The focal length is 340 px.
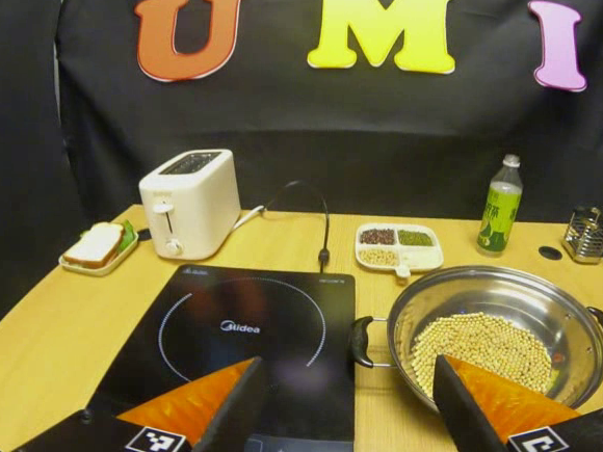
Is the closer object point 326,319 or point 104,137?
point 326,319

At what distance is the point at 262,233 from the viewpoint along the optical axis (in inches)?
25.99

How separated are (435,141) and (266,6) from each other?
0.54m

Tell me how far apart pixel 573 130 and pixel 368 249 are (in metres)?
0.64

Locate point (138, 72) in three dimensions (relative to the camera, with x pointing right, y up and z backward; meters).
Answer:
(-0.429, 0.429, -0.684)

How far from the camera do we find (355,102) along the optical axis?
682 millimetres

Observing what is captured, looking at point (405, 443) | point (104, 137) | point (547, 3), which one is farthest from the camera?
point (104, 137)

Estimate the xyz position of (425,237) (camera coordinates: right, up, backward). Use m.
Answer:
(0.229, -0.024, -0.585)

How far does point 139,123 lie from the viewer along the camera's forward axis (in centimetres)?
74.2

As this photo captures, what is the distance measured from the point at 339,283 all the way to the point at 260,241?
9.61 inches

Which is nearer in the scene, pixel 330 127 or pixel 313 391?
pixel 313 391

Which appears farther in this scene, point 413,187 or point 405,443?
point 413,187

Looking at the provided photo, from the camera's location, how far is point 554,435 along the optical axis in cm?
5.4

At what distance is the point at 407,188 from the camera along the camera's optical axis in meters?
0.76

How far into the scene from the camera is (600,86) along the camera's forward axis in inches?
20.29

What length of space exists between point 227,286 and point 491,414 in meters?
0.38

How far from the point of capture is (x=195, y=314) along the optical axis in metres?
0.38

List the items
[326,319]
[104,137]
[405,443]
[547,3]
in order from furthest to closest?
[104,137] → [547,3] → [326,319] → [405,443]

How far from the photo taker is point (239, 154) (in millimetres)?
759

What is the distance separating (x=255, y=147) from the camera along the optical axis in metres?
0.75

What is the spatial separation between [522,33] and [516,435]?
35.01 inches

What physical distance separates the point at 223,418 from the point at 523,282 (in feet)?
1.40

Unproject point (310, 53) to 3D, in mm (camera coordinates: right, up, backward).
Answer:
(4, 432, -647)
